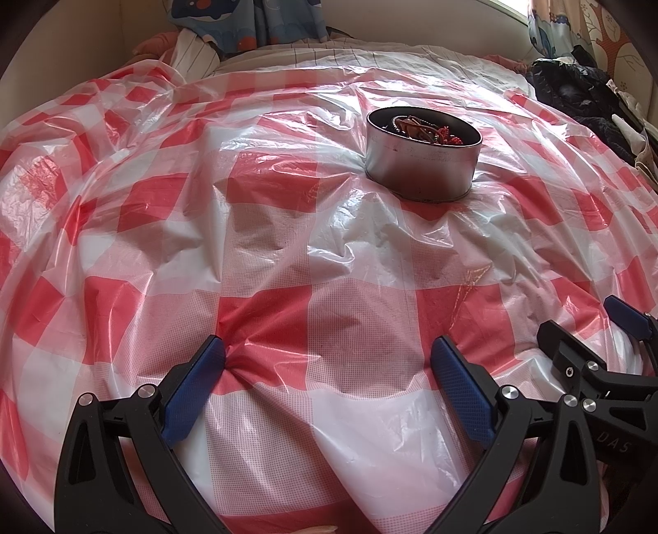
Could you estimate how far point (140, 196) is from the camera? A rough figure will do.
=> Point (140, 196) sits about 16 cm away.
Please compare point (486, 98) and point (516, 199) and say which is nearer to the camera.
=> The nearer one is point (516, 199).
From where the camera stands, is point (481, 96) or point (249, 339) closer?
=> Point (249, 339) is nearer the lens.
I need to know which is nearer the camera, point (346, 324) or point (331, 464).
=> That would be point (331, 464).
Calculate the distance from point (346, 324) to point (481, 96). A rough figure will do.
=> 58 cm
